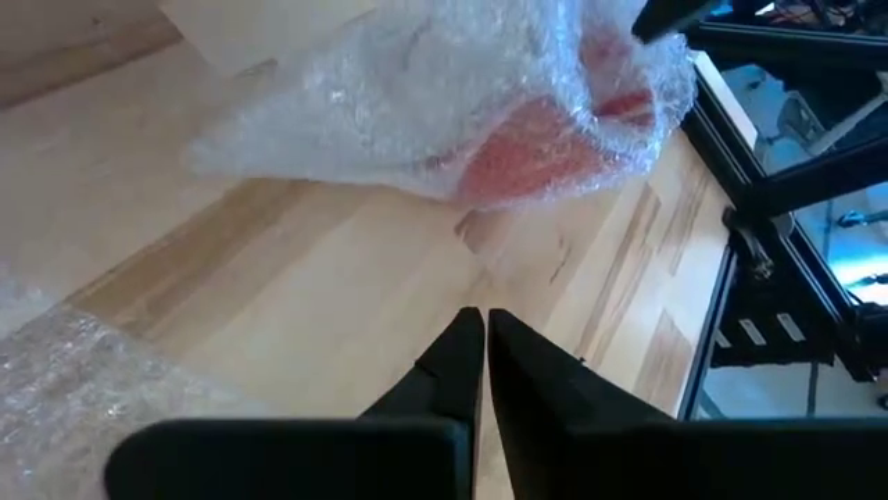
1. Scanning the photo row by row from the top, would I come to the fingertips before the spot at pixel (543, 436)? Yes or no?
yes
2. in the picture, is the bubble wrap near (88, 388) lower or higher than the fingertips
lower
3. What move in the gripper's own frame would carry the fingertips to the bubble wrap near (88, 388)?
left by 14.1 centimetres, down by 4.6 centimetres and forward by 3.8 centimetres
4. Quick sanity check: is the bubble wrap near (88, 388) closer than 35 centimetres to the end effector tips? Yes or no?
yes
